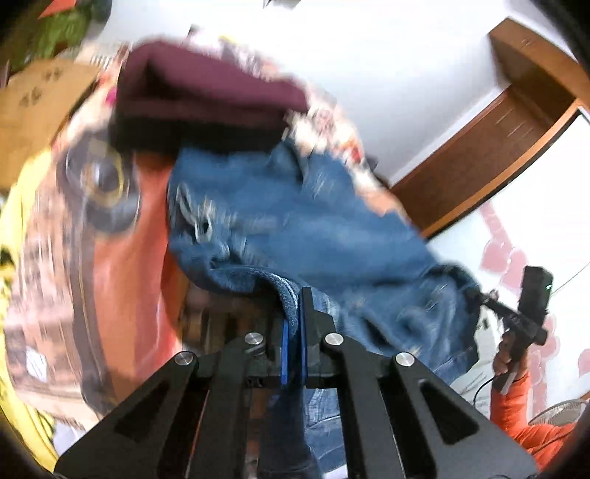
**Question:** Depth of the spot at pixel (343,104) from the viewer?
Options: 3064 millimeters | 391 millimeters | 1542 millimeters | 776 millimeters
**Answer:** 1542 millimeters

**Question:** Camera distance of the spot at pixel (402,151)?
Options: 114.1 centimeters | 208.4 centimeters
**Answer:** 208.4 centimeters

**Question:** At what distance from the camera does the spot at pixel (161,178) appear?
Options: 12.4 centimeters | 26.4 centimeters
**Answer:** 26.4 centimeters

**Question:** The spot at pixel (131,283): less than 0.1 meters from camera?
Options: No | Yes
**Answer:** No

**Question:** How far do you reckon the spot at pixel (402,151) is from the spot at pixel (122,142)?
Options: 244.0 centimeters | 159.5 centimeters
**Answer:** 244.0 centimeters

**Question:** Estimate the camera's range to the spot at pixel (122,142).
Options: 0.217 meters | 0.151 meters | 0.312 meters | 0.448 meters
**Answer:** 0.217 meters

